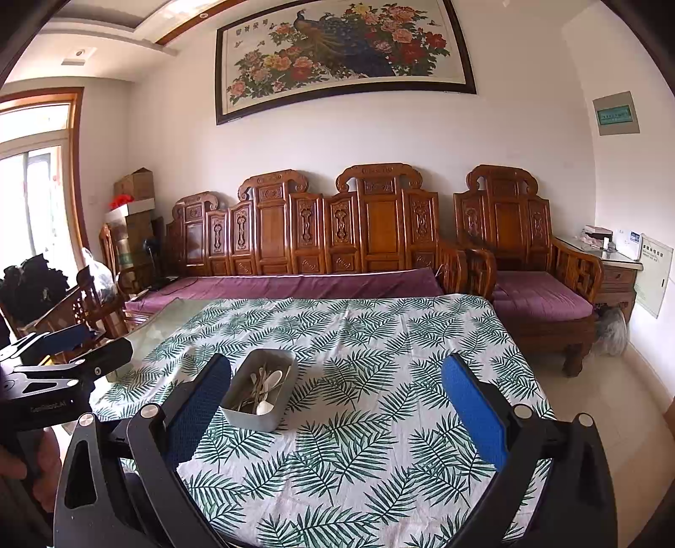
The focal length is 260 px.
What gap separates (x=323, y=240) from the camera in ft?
5.172

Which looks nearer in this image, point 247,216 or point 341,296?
point 341,296

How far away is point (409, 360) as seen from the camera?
0.594 m

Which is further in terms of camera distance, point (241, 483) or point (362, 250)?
point (362, 250)

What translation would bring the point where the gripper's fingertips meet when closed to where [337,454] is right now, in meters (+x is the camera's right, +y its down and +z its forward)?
(0.001, 0.252, 0.244)

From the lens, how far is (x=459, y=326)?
698mm

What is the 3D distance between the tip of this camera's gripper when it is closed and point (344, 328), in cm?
63.9

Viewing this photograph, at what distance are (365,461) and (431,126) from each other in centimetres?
164.6

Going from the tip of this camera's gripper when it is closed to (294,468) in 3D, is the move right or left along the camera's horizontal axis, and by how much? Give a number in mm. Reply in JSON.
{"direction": "left", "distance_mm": 69}

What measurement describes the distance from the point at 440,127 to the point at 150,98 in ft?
8.444

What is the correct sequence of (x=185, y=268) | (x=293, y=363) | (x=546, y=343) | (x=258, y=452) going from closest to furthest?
(x=258, y=452) → (x=293, y=363) → (x=546, y=343) → (x=185, y=268)

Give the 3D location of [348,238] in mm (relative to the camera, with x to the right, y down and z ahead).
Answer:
(77, -277, 1542)

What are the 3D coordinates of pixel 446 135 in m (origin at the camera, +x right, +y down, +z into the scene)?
(0.671, -0.901, 1.286)

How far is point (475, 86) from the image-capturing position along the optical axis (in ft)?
3.579

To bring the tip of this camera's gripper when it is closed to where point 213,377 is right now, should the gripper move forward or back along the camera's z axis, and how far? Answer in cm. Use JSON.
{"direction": "back", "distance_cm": 2.8}

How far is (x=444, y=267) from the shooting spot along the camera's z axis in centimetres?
122.3

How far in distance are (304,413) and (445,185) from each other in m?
1.454

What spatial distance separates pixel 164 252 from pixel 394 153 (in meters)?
1.958

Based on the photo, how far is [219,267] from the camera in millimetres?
1769

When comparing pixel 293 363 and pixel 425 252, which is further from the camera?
pixel 425 252

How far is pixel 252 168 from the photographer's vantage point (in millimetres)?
1603

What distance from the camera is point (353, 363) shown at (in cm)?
60.5

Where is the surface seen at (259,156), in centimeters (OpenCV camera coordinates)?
(-51.8, -87.2, 156.5)

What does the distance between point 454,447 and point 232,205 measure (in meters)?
1.874

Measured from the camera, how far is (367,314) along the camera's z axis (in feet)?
2.723

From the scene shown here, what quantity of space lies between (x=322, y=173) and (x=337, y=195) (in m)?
0.184

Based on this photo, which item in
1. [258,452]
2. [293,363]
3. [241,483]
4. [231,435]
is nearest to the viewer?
[241,483]
